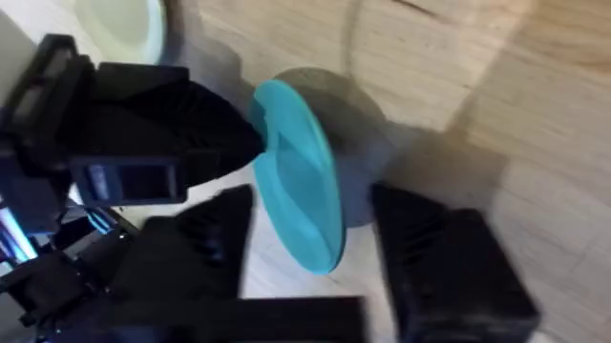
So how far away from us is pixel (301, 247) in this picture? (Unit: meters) Close to 0.218 meters.
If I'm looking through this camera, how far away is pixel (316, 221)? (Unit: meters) 0.201 meters, roughly.
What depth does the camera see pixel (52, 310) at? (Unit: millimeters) It's about 366 millimeters away.
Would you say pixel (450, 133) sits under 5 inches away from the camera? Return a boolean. false
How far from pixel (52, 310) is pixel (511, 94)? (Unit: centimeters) That's roughly 45.4 centimeters.
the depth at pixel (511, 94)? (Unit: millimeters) Depth: 145 millimeters.
